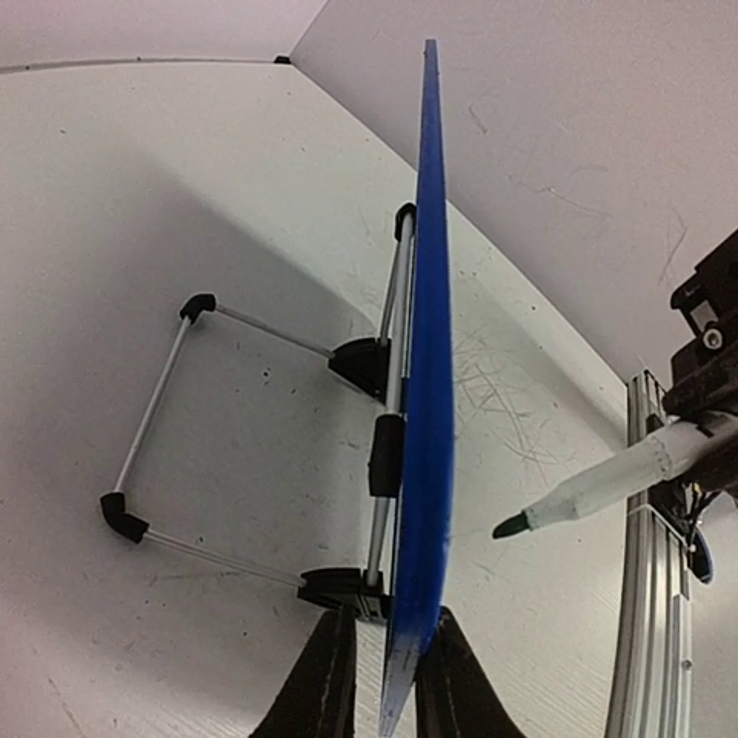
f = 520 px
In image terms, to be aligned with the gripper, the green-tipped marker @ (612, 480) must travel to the left.
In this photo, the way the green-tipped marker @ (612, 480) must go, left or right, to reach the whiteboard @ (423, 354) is left.
